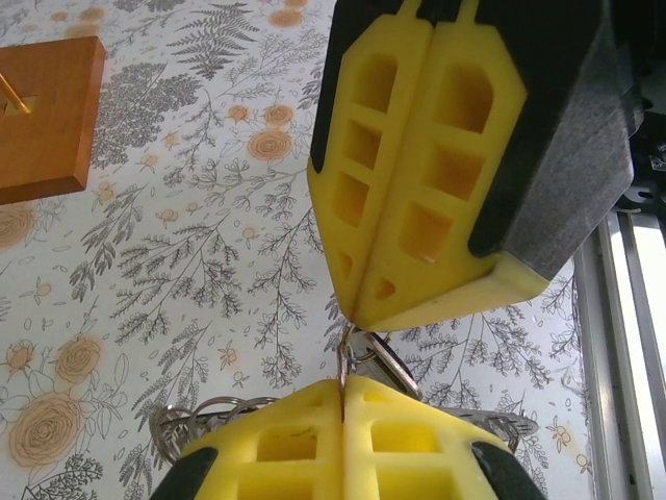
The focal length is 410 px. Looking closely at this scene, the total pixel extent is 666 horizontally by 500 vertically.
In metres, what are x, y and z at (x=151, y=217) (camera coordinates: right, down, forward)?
(-0.146, -0.026, 0.319)

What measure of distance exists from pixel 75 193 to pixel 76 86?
0.411 ft

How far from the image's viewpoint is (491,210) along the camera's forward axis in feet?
0.205

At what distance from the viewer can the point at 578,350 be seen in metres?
0.256

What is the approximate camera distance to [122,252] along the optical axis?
0.301 metres

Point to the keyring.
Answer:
(359, 353)

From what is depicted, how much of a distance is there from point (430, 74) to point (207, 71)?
1.375 feet

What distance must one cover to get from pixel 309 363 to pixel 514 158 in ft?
0.711

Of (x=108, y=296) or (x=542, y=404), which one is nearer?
(x=542, y=404)

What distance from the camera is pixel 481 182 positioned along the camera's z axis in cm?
6.3

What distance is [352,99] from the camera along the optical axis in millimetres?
81

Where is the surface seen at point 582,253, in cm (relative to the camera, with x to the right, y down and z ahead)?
(18.1, 0.2, 29.7)

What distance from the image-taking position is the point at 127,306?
0.909 ft

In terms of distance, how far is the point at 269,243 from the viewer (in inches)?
11.98

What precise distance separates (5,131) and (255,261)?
0.262m

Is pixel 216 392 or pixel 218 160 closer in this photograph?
pixel 216 392

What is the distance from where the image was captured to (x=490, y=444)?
2.48 inches

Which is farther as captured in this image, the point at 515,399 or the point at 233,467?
the point at 515,399
